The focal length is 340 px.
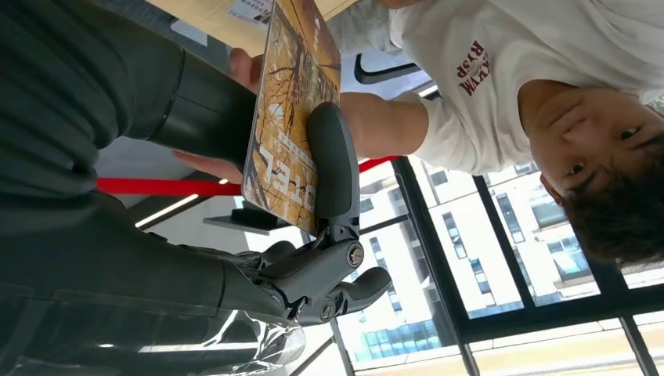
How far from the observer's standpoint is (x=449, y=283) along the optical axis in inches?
125.09

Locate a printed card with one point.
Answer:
(290, 110)

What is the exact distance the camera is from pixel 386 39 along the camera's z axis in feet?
3.169

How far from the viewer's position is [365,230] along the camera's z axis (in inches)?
143.25

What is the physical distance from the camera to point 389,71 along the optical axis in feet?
3.498

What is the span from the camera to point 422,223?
327.4 centimetres

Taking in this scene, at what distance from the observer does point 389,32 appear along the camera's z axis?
0.926 meters
